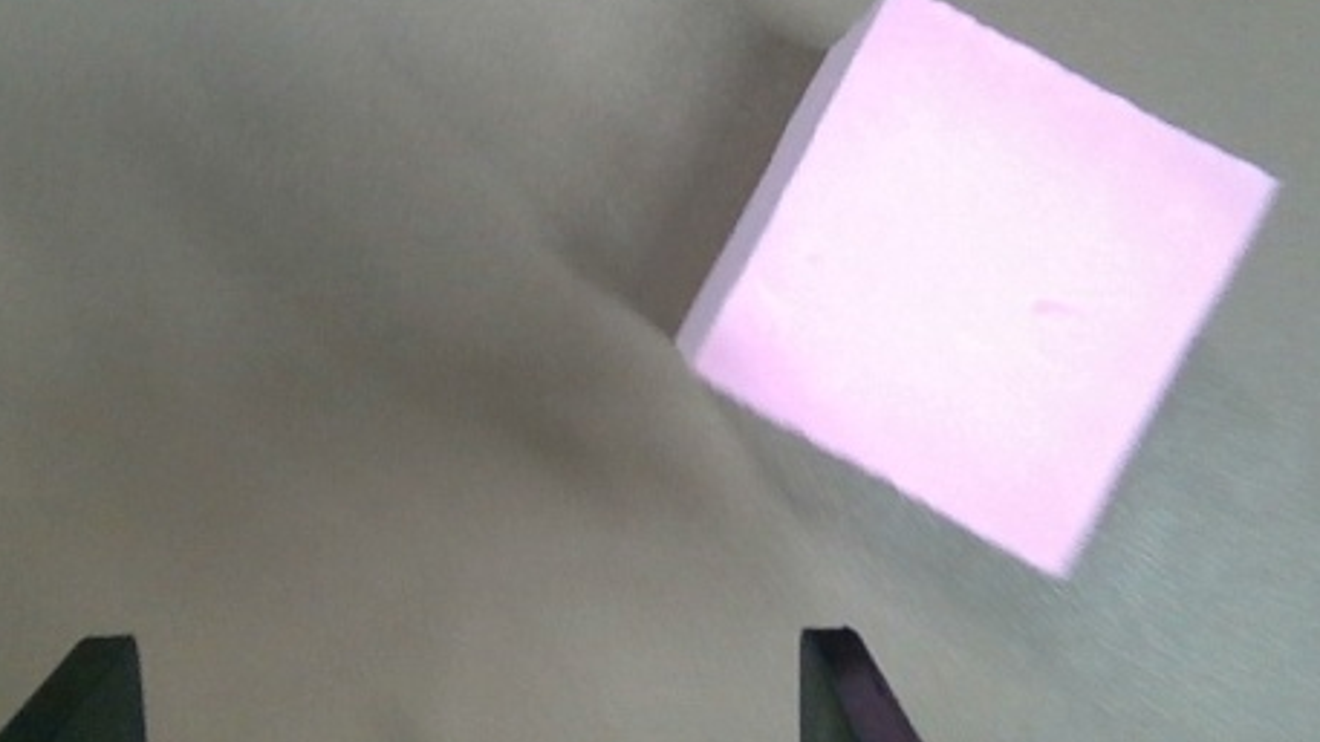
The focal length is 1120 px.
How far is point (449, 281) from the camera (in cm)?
21.8
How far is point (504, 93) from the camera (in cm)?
21.7
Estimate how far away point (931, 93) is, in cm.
15.8
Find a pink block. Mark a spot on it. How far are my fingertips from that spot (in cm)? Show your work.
Where the fingertips would meet: pixel (473, 645), depth ≈ 16.4 cm
Pink block: pixel (974, 269), depth ≈ 15.7 cm
Forward = object depth - fingertip depth = 15.7 - 16.4 = -0.7 cm
Right of the fingertips ≈ 7.1 cm
Down from the fingertips ≈ -5.5 cm
Distance = √(forward² + right² + down²) = √((-0.7)² + 7.1² + (-5.5)²) = 9.0 cm
